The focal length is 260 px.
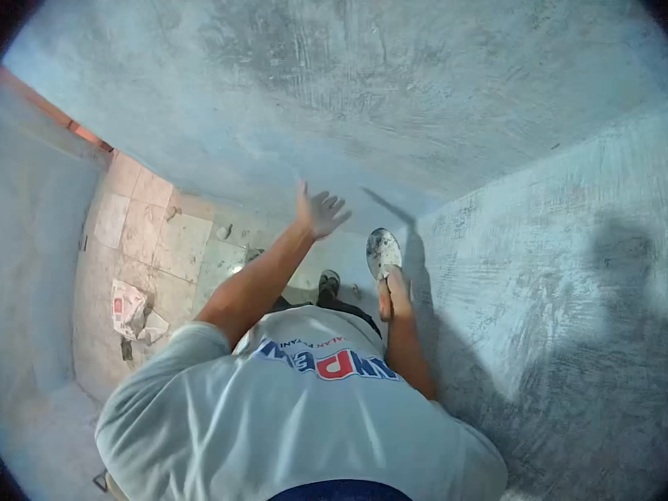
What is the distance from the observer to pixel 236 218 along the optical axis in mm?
1400

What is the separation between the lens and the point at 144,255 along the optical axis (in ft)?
4.220

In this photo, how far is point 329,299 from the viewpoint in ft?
4.506

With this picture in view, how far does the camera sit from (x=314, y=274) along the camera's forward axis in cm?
140.2

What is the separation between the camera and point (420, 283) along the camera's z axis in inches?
28.70

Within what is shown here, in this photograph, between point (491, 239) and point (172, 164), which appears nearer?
point (491, 239)

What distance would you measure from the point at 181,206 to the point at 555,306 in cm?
170.0

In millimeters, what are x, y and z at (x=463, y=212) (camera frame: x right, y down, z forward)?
(311, -95, 562)

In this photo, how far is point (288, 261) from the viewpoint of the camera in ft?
1.495

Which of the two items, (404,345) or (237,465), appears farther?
(404,345)

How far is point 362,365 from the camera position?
0.974 feet

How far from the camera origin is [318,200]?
55.8cm

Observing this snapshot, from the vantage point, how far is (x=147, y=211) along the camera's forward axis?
1.305 metres

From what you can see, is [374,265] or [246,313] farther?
[374,265]

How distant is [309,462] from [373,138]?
1.666 feet

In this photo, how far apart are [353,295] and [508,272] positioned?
3.452 ft

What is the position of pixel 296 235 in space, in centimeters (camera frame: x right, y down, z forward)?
(-7.0, -2.8, 47.6)

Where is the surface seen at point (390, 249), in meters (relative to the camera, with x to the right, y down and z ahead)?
(0.149, -0.003, 0.670)

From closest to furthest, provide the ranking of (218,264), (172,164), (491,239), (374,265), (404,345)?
(491,239)
(404,345)
(374,265)
(172,164)
(218,264)

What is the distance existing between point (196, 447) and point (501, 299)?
0.454 m

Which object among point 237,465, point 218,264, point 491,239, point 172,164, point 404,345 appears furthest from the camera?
point 218,264

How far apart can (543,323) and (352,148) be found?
488 mm

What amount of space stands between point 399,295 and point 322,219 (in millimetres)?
239
